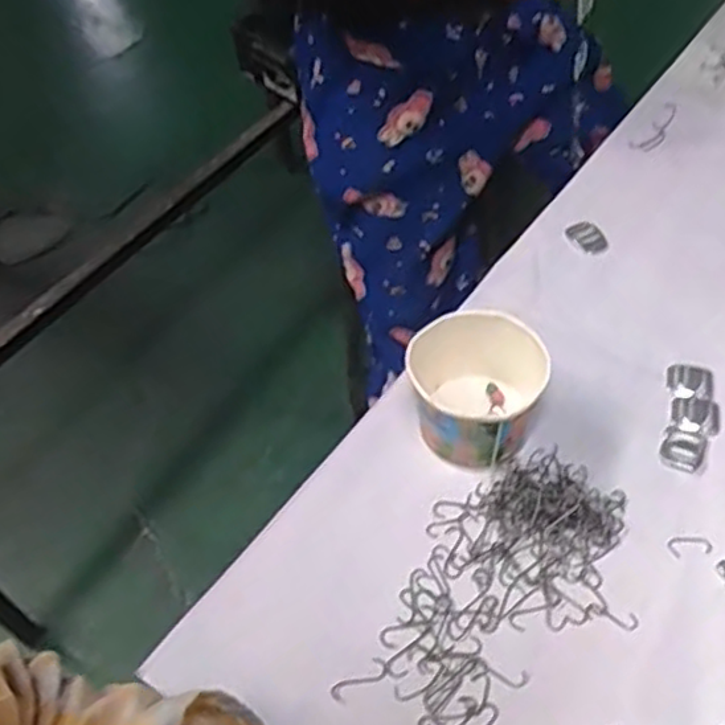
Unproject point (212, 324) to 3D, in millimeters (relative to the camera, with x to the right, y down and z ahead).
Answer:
(-304, -78, 1724)

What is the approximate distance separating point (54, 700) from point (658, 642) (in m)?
0.328

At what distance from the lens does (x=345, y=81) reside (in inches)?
37.04

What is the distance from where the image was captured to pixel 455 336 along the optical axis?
55.4 centimetres

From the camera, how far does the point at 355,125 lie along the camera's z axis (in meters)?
0.957

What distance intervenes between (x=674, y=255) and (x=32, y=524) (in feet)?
4.117

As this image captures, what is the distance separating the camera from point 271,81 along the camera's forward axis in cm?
169.2

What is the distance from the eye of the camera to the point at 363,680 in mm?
469

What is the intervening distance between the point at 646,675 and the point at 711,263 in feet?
1.232

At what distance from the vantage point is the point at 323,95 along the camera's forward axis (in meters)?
0.958

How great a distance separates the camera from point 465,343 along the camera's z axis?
0.563 metres

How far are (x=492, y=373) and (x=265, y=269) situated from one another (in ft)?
4.201

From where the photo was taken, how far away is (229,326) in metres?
1.729

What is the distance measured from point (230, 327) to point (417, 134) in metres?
0.870

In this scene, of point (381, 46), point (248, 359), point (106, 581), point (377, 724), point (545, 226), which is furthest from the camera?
point (248, 359)

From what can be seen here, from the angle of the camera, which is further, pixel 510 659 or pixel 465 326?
pixel 465 326

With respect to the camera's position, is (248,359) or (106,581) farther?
(248,359)

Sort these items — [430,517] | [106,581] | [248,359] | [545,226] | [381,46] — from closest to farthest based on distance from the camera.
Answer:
[430,517] < [545,226] < [381,46] < [106,581] < [248,359]

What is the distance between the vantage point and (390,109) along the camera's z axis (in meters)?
0.937

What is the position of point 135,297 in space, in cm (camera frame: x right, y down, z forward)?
(-45.7, -13.3, 172.6)

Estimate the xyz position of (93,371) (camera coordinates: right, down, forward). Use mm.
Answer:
(-514, 18, 1642)

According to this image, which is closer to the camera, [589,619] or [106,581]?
[589,619]

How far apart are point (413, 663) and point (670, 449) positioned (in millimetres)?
236
